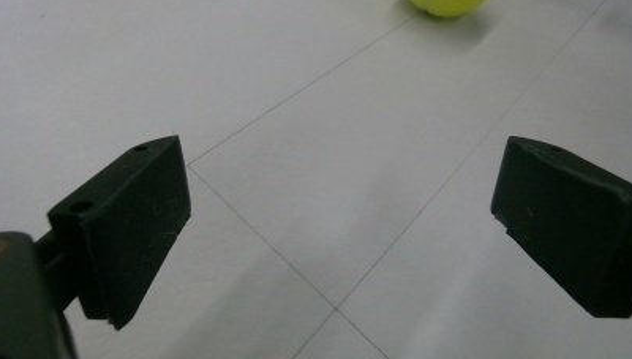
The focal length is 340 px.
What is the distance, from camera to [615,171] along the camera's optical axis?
0.171 m

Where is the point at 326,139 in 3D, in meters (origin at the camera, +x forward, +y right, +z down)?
(0.170, 0.005, -0.019)

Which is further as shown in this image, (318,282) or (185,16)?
(185,16)

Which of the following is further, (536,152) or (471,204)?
(471,204)

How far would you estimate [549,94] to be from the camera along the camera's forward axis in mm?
202

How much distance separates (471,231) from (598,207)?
8.4 cm

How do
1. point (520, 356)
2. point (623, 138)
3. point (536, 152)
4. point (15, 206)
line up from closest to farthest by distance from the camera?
point (536, 152)
point (520, 356)
point (15, 206)
point (623, 138)

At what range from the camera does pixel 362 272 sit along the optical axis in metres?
0.133

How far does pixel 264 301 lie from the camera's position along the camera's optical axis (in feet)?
0.410

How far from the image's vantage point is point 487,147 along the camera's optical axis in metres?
0.174

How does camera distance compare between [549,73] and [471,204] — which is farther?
[549,73]

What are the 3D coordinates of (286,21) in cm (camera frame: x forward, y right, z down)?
(23.0, -2.0, -10.6)

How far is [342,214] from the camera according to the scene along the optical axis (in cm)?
14.6

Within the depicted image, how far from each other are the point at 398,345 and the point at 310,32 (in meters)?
0.188

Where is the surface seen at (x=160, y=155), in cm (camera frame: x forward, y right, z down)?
(8.1, -3.7, -0.6)

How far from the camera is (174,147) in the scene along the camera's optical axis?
8.7cm

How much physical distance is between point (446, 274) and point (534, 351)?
39 millimetres

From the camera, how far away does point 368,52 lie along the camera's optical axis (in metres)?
0.213

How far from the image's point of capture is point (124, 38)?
8.35 inches

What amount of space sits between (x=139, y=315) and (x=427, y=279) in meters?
0.108

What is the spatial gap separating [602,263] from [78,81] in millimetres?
234

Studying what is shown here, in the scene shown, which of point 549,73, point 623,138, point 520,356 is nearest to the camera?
point 520,356

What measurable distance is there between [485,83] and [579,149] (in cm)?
6.2
